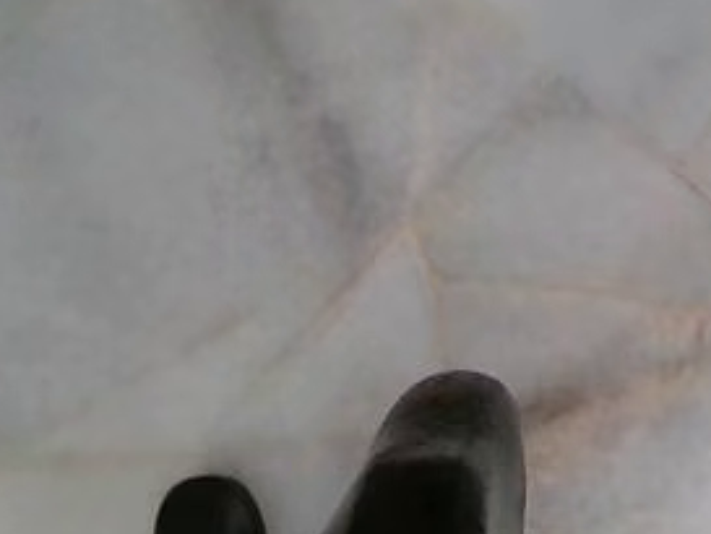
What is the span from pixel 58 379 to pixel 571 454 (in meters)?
0.342

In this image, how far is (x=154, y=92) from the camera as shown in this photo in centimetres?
76.3

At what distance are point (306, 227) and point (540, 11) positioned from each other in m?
0.216

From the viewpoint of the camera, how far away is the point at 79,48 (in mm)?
782

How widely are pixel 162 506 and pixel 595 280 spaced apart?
1.017ft

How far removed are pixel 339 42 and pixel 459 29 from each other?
0.083 metres

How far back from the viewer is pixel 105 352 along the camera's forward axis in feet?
2.395

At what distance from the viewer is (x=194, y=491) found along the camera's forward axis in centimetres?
67.8

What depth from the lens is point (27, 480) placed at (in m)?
0.723

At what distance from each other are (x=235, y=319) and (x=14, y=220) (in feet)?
0.560

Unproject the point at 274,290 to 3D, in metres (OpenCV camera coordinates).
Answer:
(-0.051, 0.017, 0.714)

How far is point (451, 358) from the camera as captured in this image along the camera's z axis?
67.8 centimetres

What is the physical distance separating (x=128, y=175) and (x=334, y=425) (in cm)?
22.4

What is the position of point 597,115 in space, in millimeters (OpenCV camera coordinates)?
(161, -101, 693)

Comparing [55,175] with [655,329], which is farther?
[55,175]

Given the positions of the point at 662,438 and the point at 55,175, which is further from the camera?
the point at 55,175

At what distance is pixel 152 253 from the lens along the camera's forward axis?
73.8cm

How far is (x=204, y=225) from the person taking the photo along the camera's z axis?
73.4 cm

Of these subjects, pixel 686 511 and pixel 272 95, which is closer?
pixel 686 511

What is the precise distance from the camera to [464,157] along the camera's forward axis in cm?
70.6

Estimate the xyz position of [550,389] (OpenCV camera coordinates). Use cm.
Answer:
(12.5, 7.9, 66.1)
